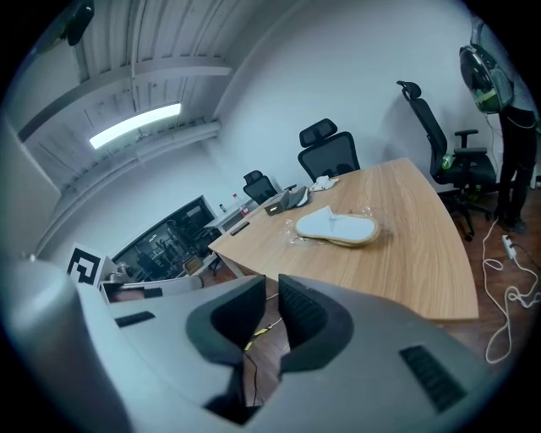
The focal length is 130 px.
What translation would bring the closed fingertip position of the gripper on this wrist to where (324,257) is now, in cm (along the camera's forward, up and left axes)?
(17.9, -4.9, -13.7)

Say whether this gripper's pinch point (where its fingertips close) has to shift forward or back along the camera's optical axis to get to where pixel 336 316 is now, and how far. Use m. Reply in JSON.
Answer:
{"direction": "back", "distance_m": 0.056}

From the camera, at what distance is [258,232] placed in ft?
2.174

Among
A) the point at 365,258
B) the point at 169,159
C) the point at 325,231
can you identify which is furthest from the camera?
the point at 169,159

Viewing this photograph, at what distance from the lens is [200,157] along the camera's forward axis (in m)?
2.594

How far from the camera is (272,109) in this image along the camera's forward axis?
1464 millimetres

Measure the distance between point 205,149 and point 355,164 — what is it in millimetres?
3044

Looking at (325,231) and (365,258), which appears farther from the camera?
(325,231)

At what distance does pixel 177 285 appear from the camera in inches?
5.10

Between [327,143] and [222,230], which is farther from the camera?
[222,230]

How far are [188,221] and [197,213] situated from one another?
261mm

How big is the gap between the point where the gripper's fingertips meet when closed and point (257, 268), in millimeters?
305

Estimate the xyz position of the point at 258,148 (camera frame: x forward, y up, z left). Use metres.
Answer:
(2.014, 1.132, 0.202)

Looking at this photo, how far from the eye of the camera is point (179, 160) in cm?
232.0

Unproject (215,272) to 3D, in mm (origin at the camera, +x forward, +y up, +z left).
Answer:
(2103, -1042, 982)

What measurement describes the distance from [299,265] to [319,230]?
113mm

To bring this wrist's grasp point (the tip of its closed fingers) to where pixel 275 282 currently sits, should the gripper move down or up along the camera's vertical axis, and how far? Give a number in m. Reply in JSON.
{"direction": "down", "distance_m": 0.120}

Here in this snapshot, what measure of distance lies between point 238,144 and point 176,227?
6.902ft

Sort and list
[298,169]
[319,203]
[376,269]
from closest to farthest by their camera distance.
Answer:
1. [376,269]
2. [319,203]
3. [298,169]

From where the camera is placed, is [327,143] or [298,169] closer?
[327,143]

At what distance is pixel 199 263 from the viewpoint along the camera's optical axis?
243.1 centimetres

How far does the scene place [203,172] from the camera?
8.633 feet

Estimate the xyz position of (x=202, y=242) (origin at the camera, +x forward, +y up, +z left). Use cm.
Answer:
(201.5, -46.3, 115.9)

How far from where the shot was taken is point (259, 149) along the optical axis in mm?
2006

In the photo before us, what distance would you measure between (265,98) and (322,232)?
6.587 ft

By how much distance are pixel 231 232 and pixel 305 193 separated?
0.576 m

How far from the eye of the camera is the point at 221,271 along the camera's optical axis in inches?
81.99
